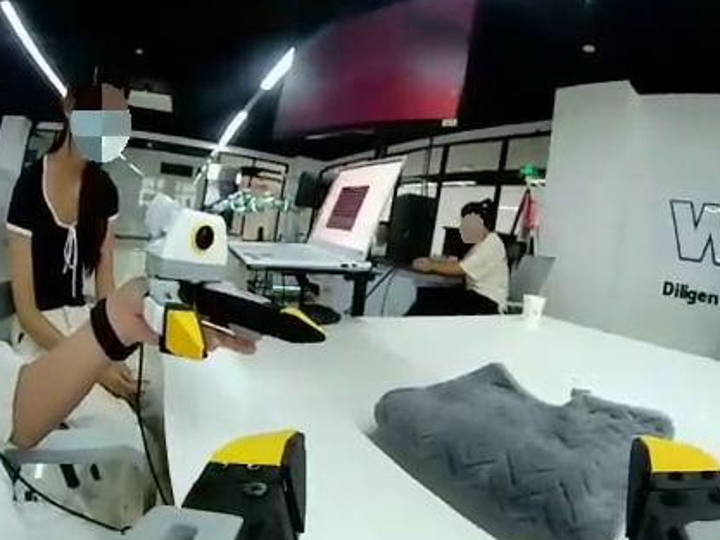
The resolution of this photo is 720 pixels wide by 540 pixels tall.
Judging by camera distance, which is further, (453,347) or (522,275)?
(522,275)

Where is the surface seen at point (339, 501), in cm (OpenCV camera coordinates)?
(-2.5, 16.8, 23.1)

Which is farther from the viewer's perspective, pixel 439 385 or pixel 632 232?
pixel 632 232

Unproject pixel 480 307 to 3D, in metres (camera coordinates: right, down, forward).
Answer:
(0.739, 0.237, 2.150)

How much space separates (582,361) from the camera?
2.041ft

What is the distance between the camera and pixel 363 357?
22.26 inches

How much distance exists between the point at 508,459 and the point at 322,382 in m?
0.280

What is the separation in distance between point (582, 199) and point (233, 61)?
12.810ft

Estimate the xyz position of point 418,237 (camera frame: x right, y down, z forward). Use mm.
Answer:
(482, -271, 2980)

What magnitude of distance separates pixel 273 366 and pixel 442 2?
0.787 metres

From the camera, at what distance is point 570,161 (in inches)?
98.70

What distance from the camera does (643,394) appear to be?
437mm

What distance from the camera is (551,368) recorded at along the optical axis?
58.1 centimetres

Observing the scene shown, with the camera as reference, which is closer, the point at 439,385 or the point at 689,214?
the point at 439,385

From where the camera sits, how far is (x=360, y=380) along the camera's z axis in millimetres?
473

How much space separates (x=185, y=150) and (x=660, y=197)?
6.337 meters

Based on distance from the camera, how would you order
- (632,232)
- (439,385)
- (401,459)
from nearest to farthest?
(401,459) < (439,385) < (632,232)

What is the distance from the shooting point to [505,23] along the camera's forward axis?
7.034 feet

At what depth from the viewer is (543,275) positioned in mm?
2198

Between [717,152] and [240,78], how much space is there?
491.9 cm

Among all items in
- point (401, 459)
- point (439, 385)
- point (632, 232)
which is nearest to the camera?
point (401, 459)

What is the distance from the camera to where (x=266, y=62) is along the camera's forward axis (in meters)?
3.548

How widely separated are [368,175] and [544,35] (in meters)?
2.390
